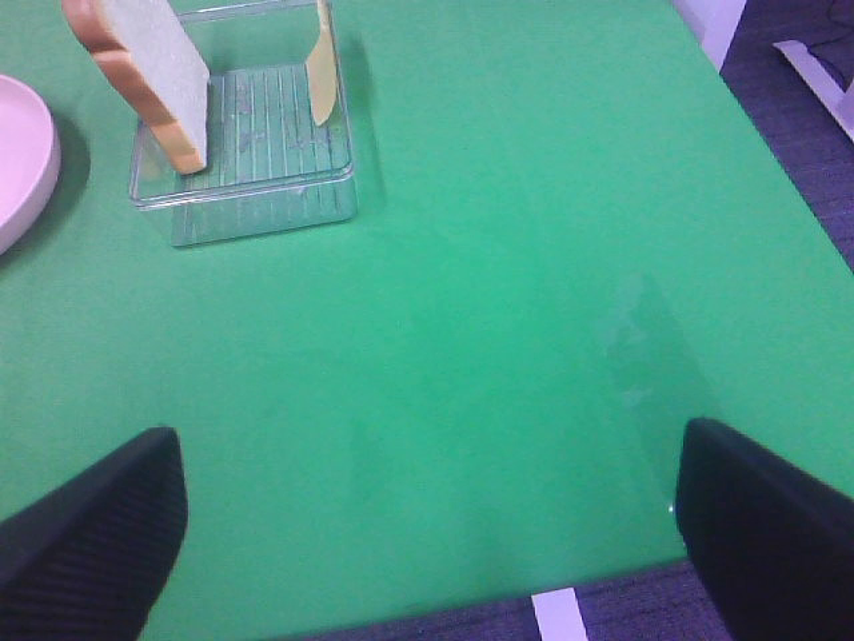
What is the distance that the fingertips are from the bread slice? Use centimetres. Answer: approximately 36.7 centimeters
